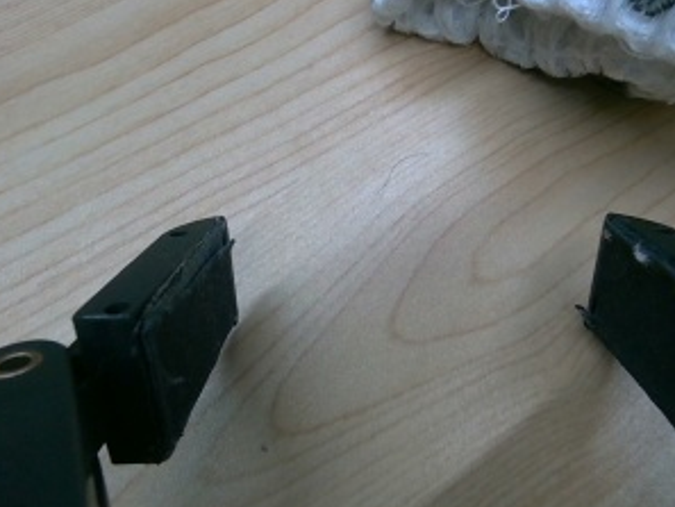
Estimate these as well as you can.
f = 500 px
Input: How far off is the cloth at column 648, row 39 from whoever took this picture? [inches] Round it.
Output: About 3 inches from the camera.
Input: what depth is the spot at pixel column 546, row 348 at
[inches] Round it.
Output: It's roughly 4 inches from the lens.
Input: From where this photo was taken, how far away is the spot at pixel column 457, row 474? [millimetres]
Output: 90 millimetres or so.
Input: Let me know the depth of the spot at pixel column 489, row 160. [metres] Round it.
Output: Its depth is about 0.12 metres.
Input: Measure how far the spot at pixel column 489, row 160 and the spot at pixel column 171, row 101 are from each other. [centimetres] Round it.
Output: Straight line: 8 centimetres.
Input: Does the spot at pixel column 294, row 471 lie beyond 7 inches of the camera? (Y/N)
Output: N
